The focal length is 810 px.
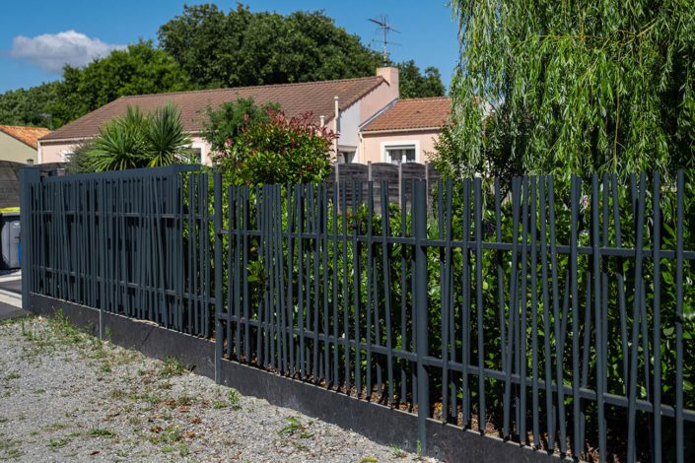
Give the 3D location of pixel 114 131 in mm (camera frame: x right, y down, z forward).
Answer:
(-4177, -1797, 14539)

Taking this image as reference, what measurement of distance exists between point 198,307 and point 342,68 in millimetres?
44621

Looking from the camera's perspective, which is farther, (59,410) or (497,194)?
(59,410)

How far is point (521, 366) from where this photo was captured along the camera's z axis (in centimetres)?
447

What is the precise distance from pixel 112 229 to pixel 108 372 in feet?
5.80

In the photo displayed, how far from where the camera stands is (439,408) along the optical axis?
17.9 ft

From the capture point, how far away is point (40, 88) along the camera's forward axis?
7700 centimetres

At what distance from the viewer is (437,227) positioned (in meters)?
5.41

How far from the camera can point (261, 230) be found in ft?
21.4

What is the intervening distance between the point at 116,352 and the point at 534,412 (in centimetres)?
545

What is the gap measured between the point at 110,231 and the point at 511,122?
17.4ft

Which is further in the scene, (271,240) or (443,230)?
(271,240)

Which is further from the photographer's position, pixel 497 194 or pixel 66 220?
pixel 66 220

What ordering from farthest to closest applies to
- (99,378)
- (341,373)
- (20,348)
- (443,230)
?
1. (20,348)
2. (99,378)
3. (341,373)
4. (443,230)

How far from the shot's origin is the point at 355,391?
582cm

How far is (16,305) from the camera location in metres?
11.6

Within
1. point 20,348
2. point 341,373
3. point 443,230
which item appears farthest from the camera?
point 20,348

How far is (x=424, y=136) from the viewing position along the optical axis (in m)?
30.8

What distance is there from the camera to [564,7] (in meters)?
9.86

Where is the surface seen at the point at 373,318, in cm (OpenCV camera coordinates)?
(18, 62, 575)

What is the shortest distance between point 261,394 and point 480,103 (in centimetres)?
573

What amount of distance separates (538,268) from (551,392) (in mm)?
707

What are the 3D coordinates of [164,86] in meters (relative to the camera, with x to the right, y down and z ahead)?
(-11.51, -9.13, 50.84)
